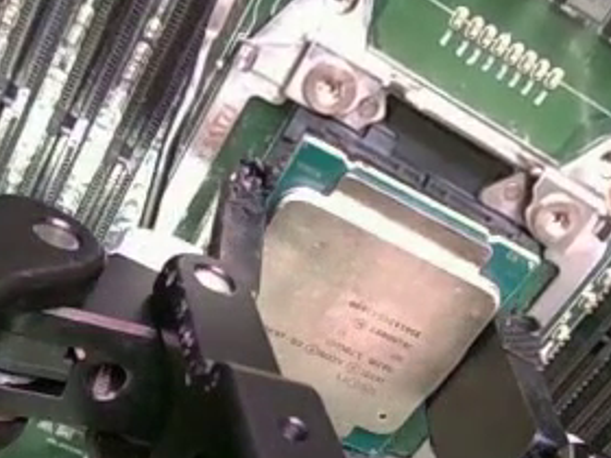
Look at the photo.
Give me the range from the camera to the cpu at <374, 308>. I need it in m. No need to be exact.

0.14m.

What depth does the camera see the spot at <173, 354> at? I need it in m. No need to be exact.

0.10m.

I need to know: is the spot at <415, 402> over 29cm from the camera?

No.

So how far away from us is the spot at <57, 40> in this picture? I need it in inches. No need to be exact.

6in.

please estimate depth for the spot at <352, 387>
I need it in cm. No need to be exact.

15cm.

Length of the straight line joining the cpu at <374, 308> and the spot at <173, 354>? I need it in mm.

51mm.

